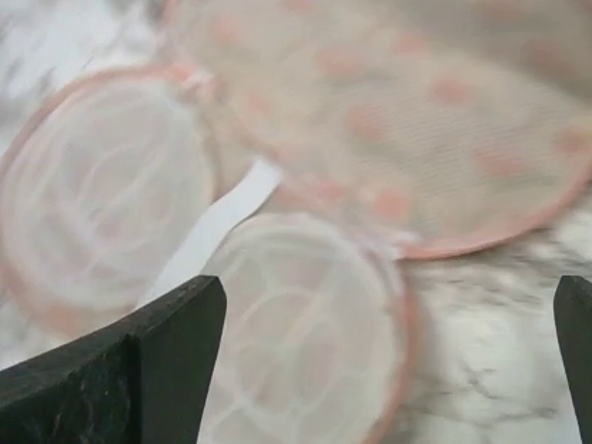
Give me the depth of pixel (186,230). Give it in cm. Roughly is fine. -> 41 centimetres
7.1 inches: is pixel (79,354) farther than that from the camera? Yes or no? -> no
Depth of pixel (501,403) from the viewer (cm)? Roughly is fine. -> 31 centimetres
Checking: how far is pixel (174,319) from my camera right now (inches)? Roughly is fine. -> 5 inches
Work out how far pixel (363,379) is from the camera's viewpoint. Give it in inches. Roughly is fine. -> 13 inches
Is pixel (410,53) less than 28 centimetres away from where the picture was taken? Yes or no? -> no
